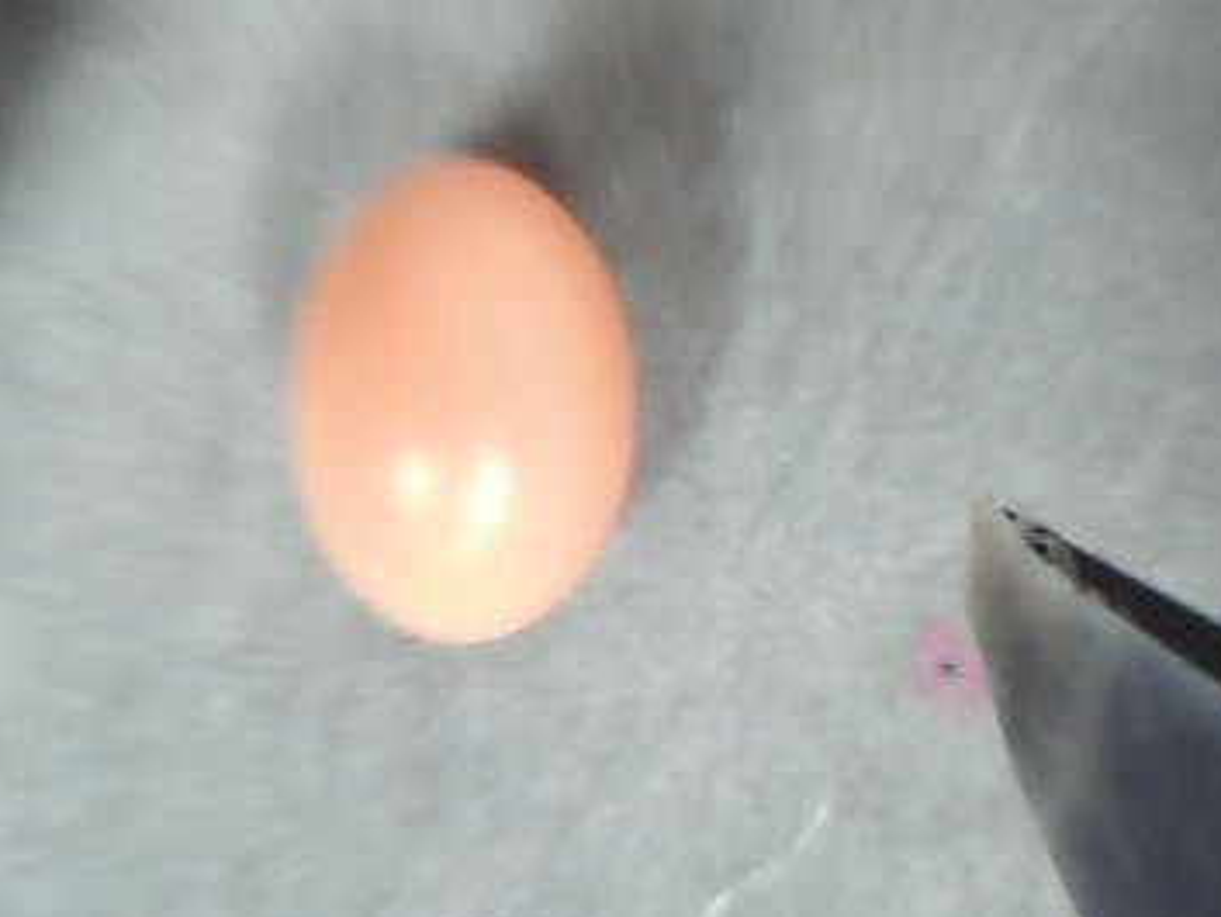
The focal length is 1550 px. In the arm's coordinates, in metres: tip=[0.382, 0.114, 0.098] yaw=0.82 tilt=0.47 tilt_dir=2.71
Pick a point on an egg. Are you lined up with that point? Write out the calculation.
Egg: at (458, 392)
Going straight down, the gripper lands at: (527, 496)
Offset right in the picture ~ -0.007 m
Offset up in the picture ~ 0.012 m
Picture right, in the arm's axes = (cos(yaw), sin(yaw)) = (cos(0.82), sin(0.82)) = (0.682, 0.731)
Picture up, in the arm's axes = (-sin(yaw), cos(yaw)) = (-0.731, 0.682)
Move = offset right * picture right + offset up * picture up = -0.007 * (0.682, 0.731) + 0.012 * (-0.731, 0.682) = (-0.014, 0.003) m
New position = tip + move = (0.382, 0.114) + (-0.014, 0.003) = (0.368, 0.117) m
Length of the move = sqrt((-0.014)**2 + 0.003**2) = 0.014 m
Lined up (within 0.02 m)? 0.014 < 0.02, so yes
